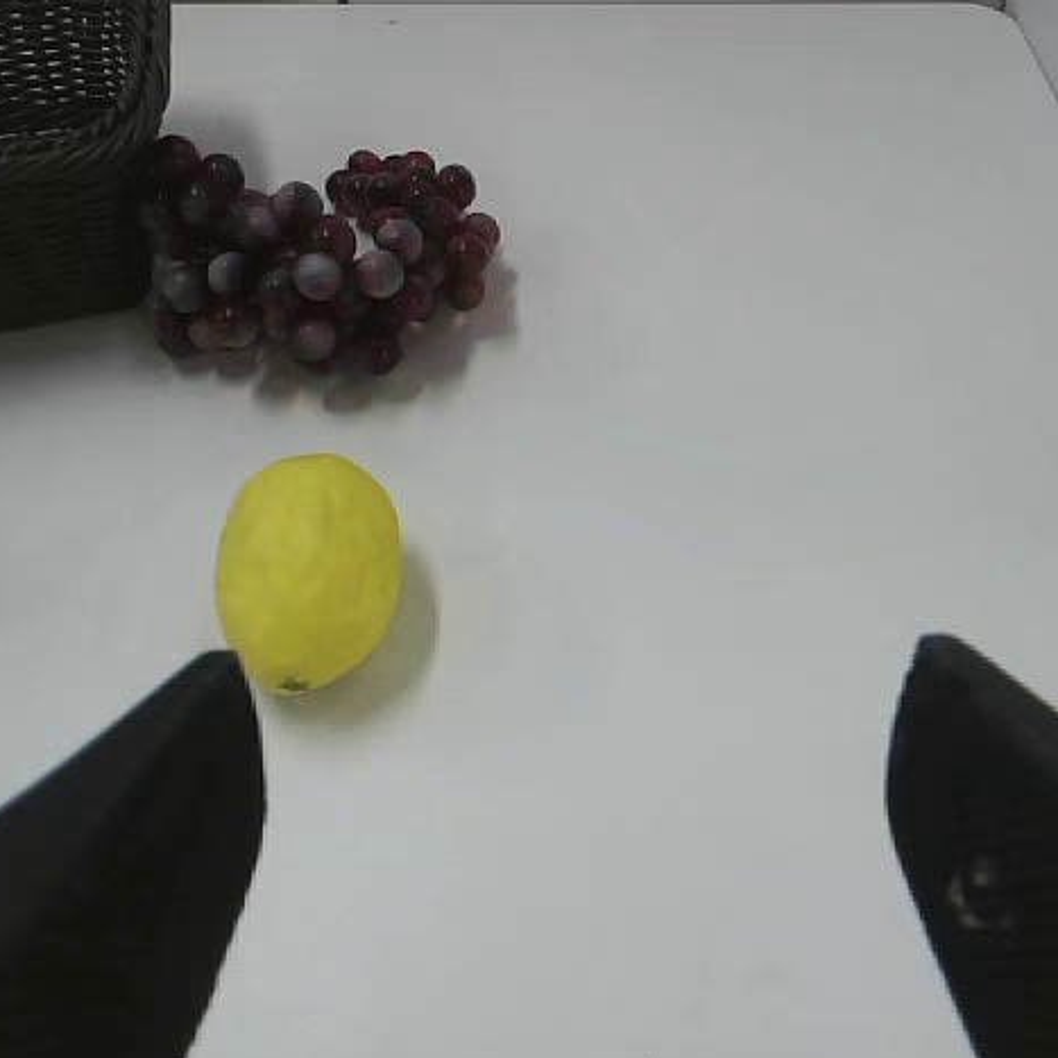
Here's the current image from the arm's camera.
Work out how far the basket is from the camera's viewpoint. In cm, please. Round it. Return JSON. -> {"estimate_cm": 54}
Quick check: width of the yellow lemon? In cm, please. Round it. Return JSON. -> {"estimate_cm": 5}
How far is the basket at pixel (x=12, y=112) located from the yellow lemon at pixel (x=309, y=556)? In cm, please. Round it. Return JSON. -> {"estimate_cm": 34}
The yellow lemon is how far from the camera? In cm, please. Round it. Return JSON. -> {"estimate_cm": 34}
